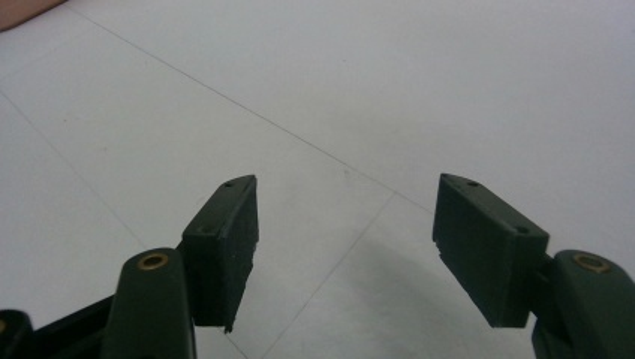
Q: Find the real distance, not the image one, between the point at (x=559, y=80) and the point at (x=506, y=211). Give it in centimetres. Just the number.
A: 15.2
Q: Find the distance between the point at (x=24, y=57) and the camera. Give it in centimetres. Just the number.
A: 27.2
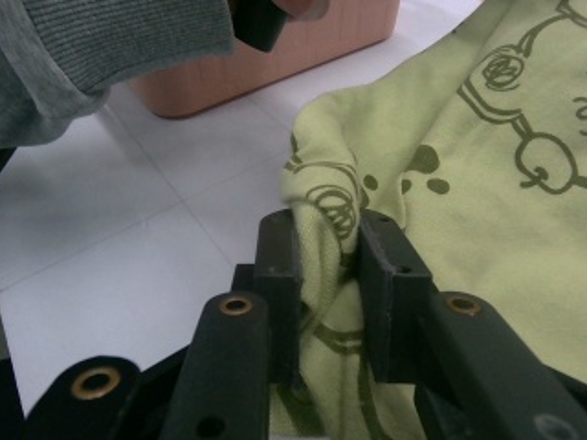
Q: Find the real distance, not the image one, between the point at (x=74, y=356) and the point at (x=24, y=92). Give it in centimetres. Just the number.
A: 11.9
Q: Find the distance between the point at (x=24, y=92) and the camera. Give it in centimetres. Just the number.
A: 16.8
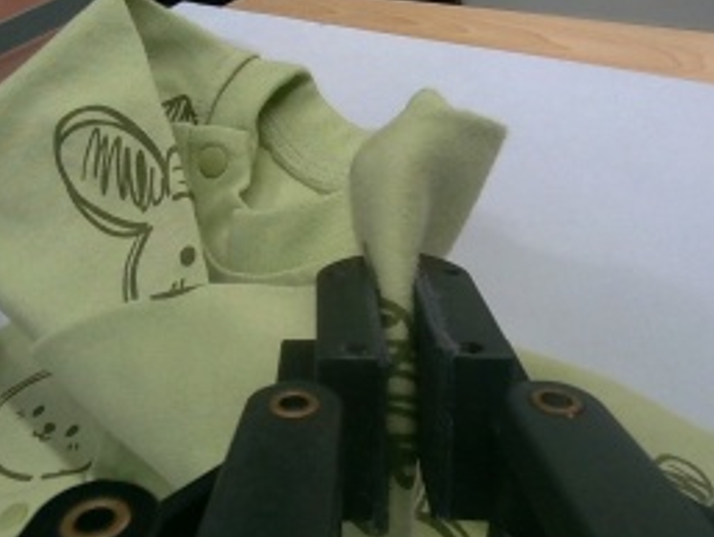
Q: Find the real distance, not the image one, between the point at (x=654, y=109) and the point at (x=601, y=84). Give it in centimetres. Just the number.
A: 3.7
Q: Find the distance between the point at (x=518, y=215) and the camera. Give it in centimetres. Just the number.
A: 26.2
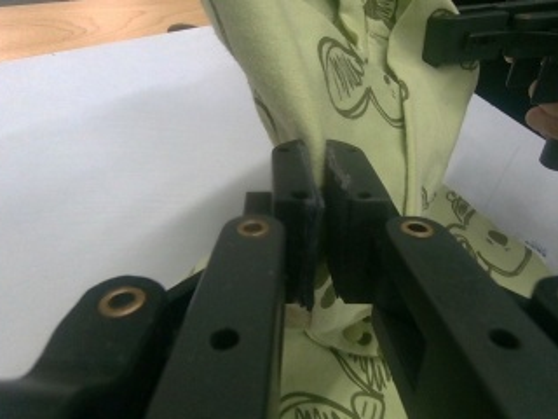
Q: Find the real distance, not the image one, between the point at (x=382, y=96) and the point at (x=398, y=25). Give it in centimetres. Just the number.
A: 5.1
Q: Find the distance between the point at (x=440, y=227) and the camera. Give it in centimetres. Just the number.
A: 7.7
